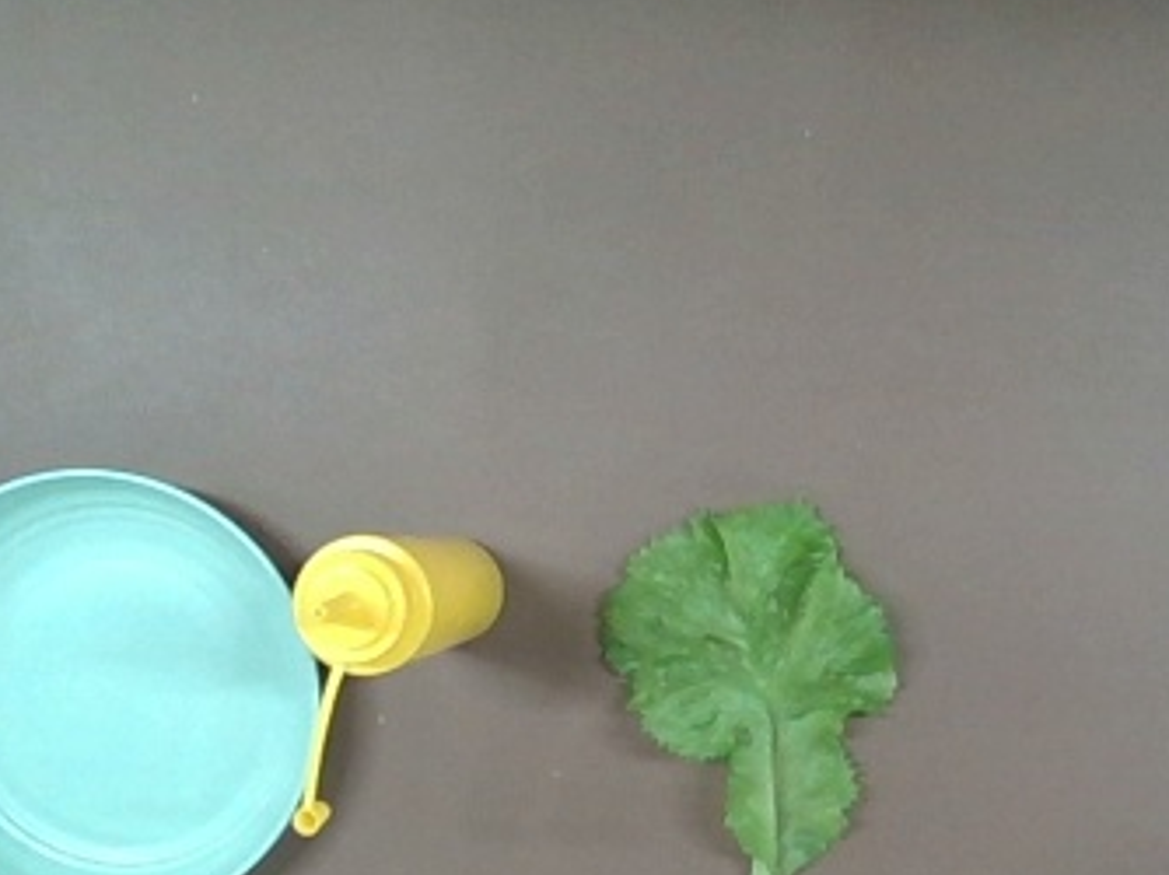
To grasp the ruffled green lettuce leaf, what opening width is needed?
Approximately 11.1 cm.
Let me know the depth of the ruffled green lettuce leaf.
Around 58.4 cm.
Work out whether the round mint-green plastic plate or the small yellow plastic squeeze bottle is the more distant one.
the round mint-green plastic plate
